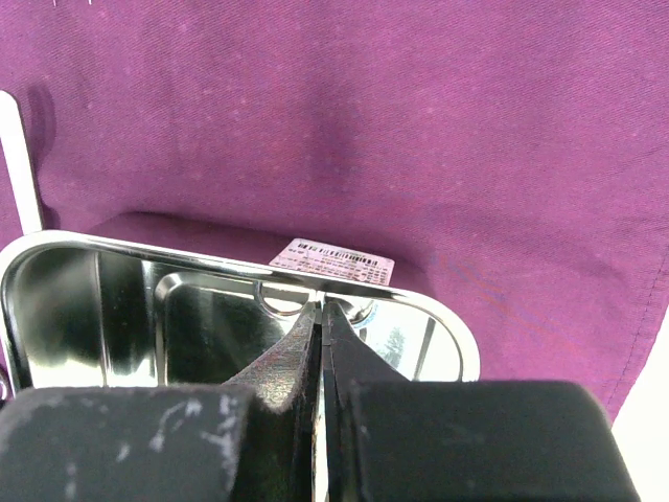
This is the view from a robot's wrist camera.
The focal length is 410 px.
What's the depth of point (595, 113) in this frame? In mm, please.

137 mm

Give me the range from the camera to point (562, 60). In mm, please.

132 mm

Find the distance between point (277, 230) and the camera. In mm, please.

162 mm

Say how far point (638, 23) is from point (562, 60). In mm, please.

23 mm

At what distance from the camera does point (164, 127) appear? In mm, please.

148 mm

